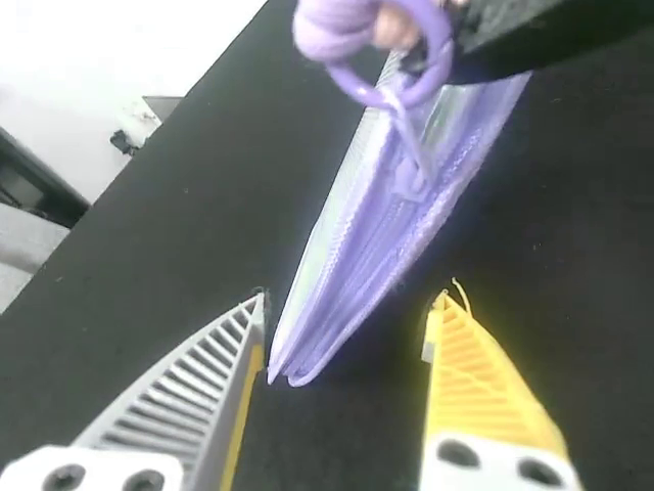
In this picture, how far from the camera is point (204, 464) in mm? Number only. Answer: 79
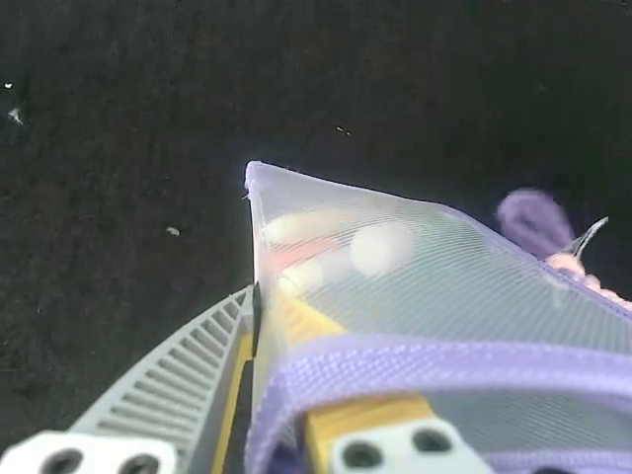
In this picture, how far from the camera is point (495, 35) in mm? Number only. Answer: 276
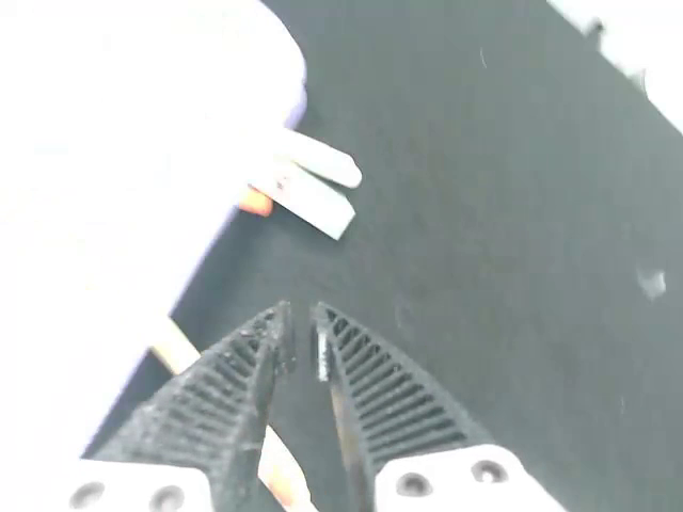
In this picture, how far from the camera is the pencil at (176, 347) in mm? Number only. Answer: 187
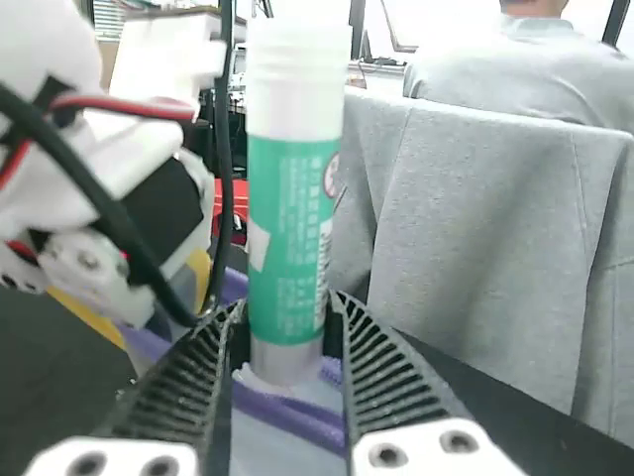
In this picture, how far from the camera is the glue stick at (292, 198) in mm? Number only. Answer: 102
